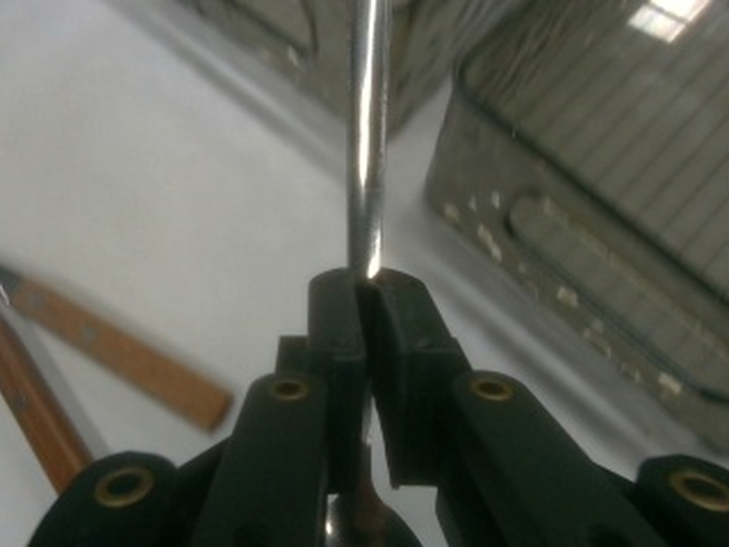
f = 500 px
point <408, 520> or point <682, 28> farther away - point <682, 28>
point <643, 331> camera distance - 16.0 centimetres
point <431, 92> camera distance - 21.8 centimetres
